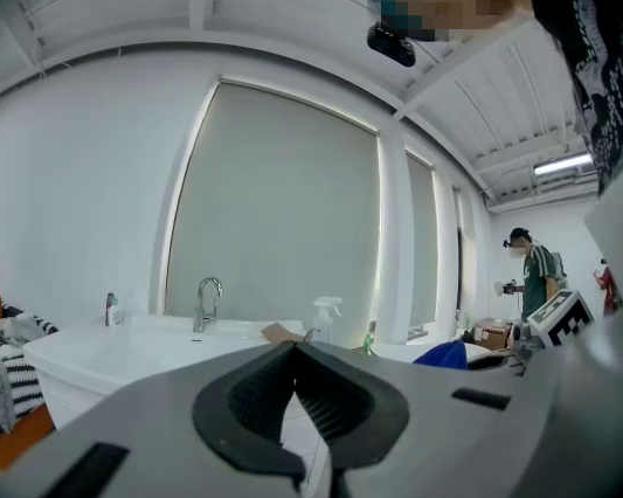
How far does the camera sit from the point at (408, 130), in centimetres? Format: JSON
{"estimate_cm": 168.0}

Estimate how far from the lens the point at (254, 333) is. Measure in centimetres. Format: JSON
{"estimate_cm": 73.1}

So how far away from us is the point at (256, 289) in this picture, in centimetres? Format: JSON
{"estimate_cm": 100.2}

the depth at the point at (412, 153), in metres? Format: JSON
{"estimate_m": 1.882}

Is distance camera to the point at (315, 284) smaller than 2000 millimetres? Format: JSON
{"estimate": true}

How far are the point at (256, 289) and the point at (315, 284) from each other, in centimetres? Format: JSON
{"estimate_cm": 39.8}

